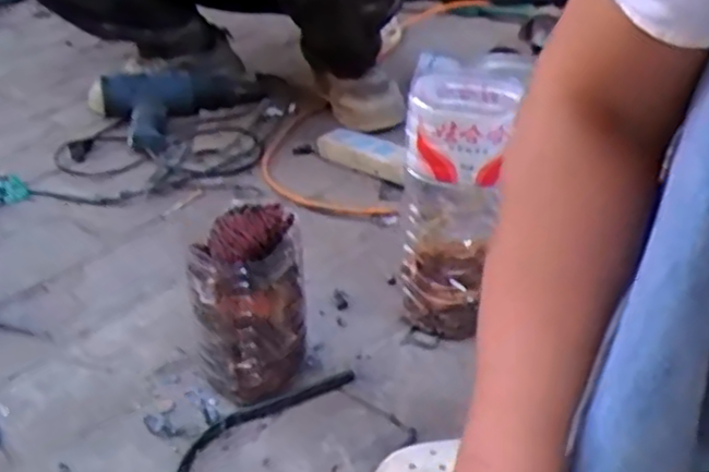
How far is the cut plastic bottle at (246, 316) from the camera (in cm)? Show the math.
Opposite edges: (242, 204), (253, 403)
Physical size ≈ 17.0 cm
Size in pixels = √((253 - 242)² + (403 - 204)²) = 199 px
Focal length ≈ 750 px
Distance = focal length × physical size / size in pixels = 750 × 17.0 / 199 = 64.1 cm
